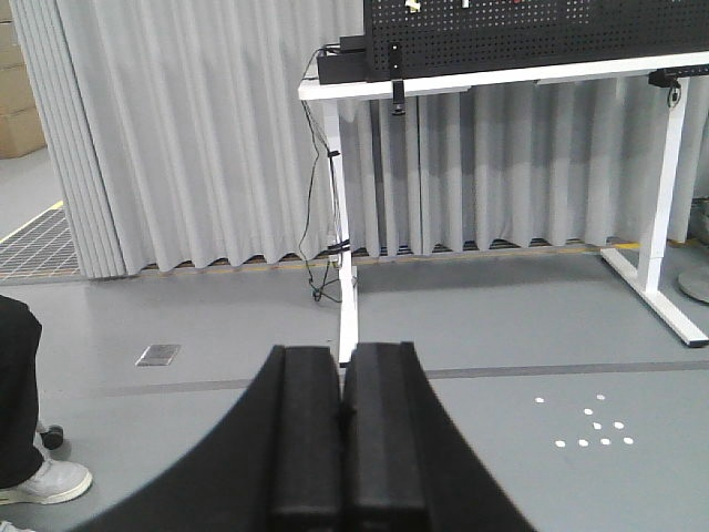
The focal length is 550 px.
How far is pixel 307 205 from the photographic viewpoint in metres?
2.293

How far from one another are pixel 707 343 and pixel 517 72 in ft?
3.258

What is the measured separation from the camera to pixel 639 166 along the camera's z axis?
217.0 cm

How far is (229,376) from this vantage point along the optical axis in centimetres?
169.0

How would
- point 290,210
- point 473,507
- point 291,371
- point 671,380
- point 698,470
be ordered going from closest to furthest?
point 473,507
point 291,371
point 698,470
point 671,380
point 290,210

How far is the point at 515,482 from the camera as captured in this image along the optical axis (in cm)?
123.6

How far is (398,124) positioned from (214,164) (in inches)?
29.53

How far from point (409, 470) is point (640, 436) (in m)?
1.506

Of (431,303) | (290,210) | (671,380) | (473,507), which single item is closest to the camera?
(473,507)

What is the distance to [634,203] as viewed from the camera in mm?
2242

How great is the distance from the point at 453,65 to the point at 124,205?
1539 mm

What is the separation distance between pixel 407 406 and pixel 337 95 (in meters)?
1.373

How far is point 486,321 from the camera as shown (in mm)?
1859

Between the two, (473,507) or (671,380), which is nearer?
(473,507)

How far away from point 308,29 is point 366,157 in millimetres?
525

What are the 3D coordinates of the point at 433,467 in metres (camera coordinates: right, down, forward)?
(0.014, 0.033, 0.080)

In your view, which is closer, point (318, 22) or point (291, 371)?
point (291, 371)

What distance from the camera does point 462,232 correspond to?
231.6 cm

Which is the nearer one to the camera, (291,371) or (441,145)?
(291,371)

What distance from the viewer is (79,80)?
6.854 ft

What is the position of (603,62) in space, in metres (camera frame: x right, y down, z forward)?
(0.651, -0.452, 1.367)

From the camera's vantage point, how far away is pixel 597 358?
1624mm

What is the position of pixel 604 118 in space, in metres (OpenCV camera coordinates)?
(0.993, -0.476, 2.077)
